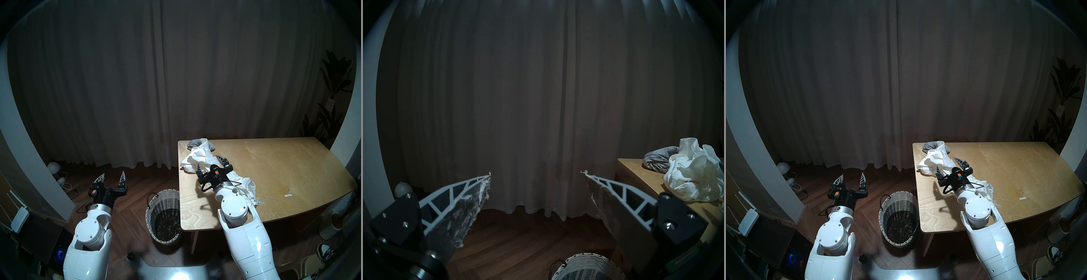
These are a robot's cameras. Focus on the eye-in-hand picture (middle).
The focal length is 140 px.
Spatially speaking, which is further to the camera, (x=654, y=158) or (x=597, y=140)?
(x=597, y=140)

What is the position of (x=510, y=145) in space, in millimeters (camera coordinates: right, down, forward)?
(-241, 48, 1084)

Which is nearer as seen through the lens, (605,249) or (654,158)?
(654,158)

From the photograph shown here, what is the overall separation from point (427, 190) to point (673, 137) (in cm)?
249.3

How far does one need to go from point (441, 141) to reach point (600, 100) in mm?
1406

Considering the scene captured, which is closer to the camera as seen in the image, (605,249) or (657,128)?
(605,249)

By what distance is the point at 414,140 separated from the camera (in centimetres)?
123.3

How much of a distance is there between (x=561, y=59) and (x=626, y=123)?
0.699 metres

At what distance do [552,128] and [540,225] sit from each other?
0.801m

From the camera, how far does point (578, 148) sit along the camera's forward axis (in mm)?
1047

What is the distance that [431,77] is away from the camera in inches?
42.26

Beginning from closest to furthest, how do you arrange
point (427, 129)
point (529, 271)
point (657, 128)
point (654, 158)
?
1. point (654, 158)
2. point (529, 271)
3. point (657, 128)
4. point (427, 129)

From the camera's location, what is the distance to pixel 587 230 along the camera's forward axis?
1024 millimetres

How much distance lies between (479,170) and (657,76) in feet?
5.499

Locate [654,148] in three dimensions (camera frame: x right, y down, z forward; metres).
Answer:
(0.971, 0.085, 1.058)

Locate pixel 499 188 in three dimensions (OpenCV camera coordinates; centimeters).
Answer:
(-36.7, 43.6, 117.7)

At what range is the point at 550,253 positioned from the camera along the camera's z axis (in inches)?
32.66

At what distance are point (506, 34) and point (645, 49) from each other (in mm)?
1095

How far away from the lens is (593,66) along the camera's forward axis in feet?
3.115

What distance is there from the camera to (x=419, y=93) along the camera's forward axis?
43.90 inches

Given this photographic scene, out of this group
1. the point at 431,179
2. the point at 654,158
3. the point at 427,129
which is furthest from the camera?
the point at 431,179

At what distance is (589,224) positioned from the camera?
108.4 cm

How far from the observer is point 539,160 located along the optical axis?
3.672 ft
